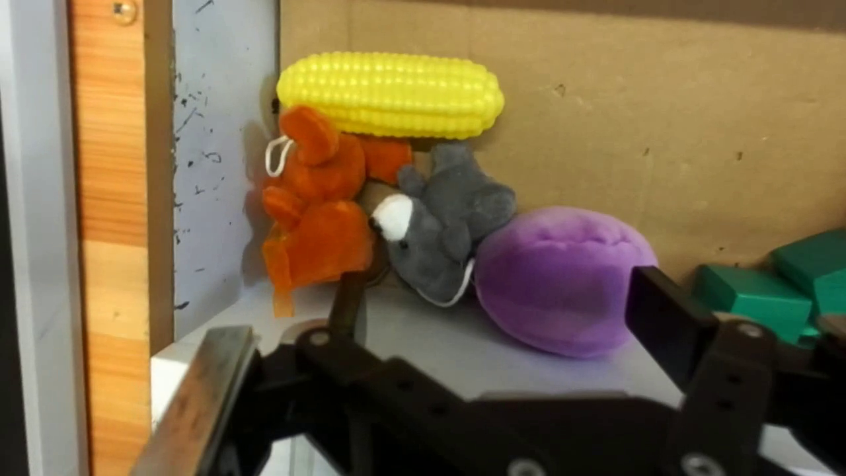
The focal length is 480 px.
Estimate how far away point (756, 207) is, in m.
0.21
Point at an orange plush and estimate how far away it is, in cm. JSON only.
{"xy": [324, 225], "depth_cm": 20.2}
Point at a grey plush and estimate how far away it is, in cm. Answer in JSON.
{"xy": [429, 232], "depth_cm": 20.6}
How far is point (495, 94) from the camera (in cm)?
20.5
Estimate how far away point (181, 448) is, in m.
0.08
